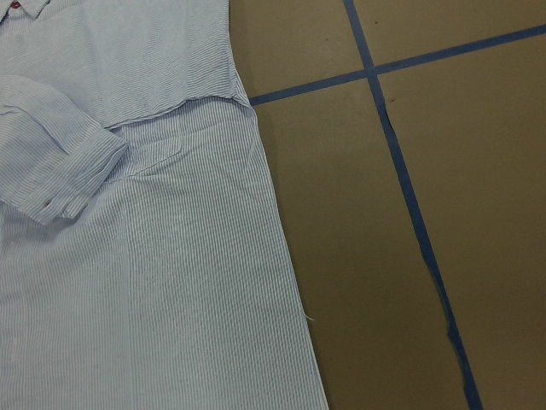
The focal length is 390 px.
(1) Say which is more distant from the camera: the surface at (14, 98) or the surface at (78, 358).
Options: the surface at (78, 358) | the surface at (14, 98)
Solution: the surface at (14, 98)
(2) Less than 20 cm from the camera: is that where the surface at (138, 192) is?
Options: Yes | No
Solution: No
(3) How far from the surface at (78, 358) is the surface at (289, 377)?
Options: 87.7 cm | 40.6 cm | 189.5 cm | 18.8 cm
Solution: 18.8 cm
(4) Please tell me the depth of the surface at (422, 163) as seen from the camera.
Options: 100.6 cm | 36.1 cm | 50.8 cm | 71.5 cm
Solution: 36.1 cm
